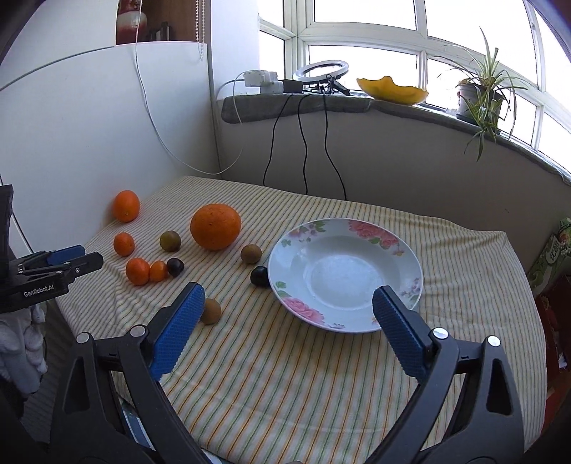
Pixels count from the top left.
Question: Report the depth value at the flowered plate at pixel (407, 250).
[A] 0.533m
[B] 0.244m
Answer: [B] 0.244m

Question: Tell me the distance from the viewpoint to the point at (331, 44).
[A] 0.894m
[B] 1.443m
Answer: [A] 0.894m

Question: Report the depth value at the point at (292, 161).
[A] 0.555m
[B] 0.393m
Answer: [A] 0.555m

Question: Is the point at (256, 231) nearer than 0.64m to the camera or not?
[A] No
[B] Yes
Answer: [B] Yes

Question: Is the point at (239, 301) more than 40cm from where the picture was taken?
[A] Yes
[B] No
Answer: [B] No

